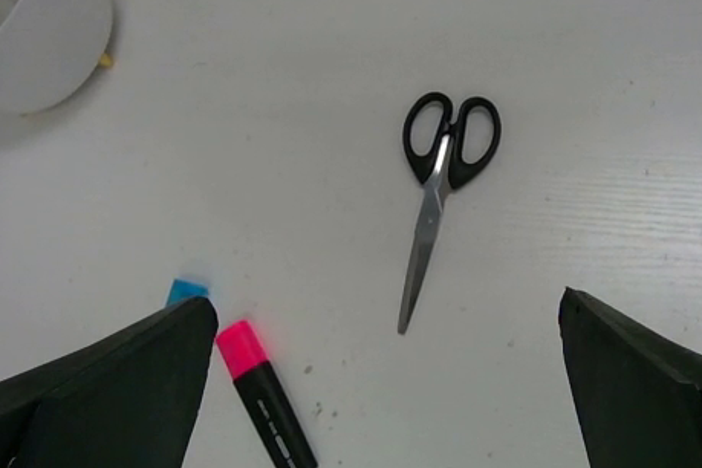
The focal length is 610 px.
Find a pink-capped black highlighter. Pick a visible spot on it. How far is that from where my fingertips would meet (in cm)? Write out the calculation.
Where the fingertips would meet: at (385, 307), depth ≈ 14.9 cm
Pink-capped black highlighter: at (253, 373), depth ≈ 37.7 cm
Forward = object depth − fingertip depth = 37.7 − 14.9 = 22.8 cm
Right of the fingertips ≈ -9.1 cm
Down from the fingertips ≈ 7.2 cm
Total distance = √(forward² + right² + down²) = √(22.8² + (-9.1)² + 7.2²) = 25.6 cm
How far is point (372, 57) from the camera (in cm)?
42.9
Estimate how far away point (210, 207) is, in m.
0.434
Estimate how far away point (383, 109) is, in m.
0.417
